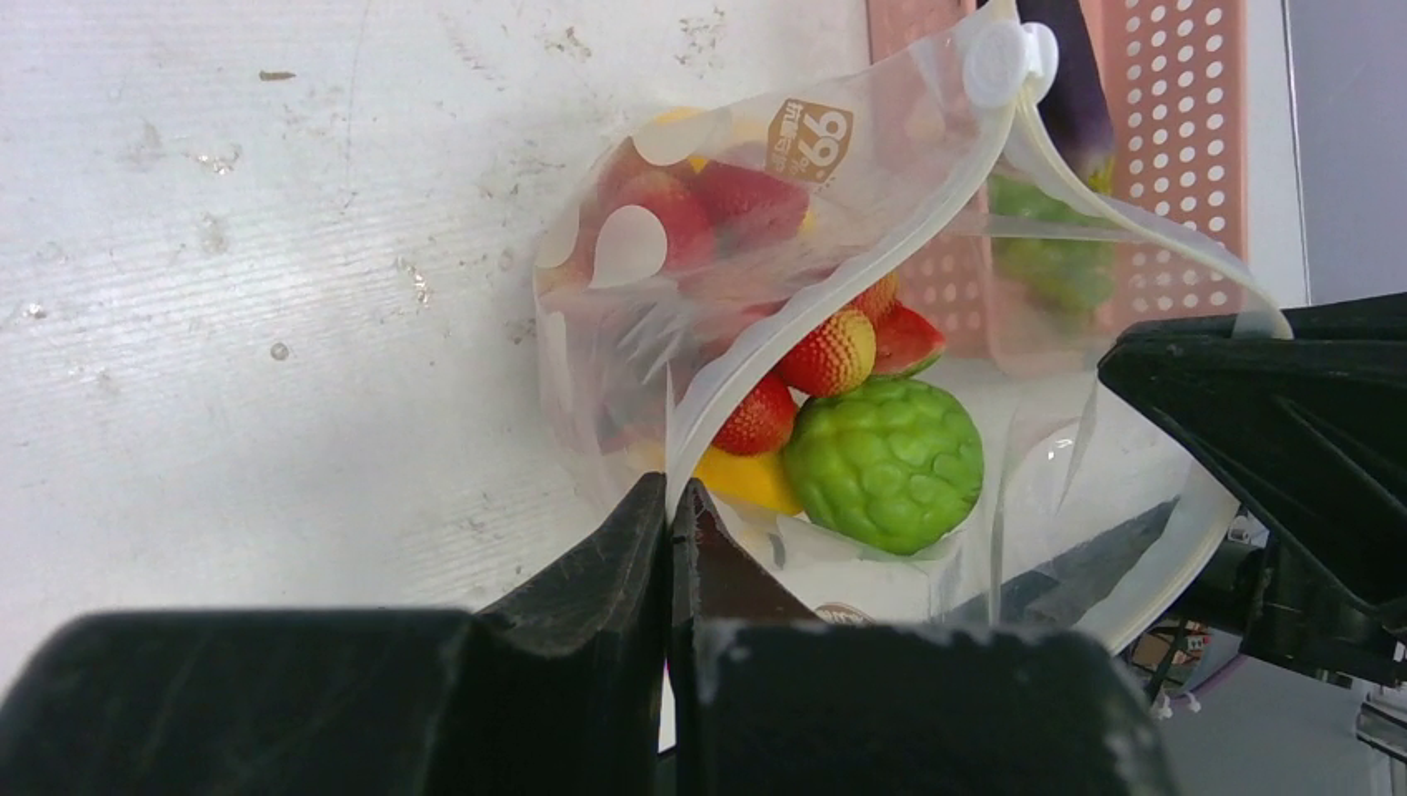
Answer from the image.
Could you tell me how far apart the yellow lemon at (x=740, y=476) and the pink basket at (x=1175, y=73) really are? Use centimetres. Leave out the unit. 39.5
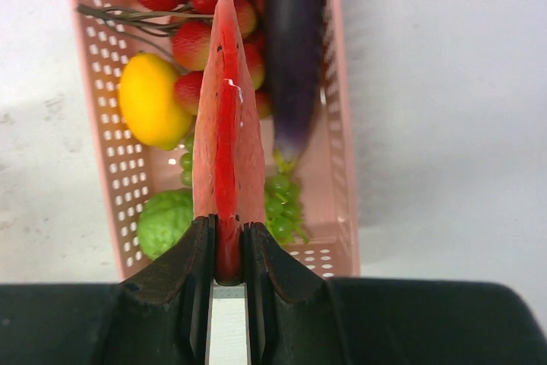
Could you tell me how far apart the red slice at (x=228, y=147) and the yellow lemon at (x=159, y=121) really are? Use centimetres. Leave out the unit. 17.2
